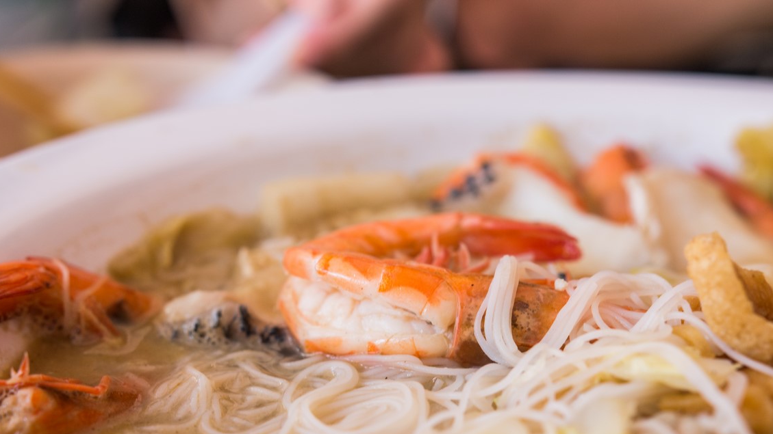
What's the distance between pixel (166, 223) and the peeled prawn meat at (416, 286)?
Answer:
Around 87 mm.
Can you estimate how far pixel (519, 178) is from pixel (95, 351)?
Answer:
Somewhere around 119 mm.
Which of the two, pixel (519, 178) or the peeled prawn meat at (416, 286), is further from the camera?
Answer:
The more distant is pixel (519, 178).
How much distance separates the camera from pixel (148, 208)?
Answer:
241 mm.
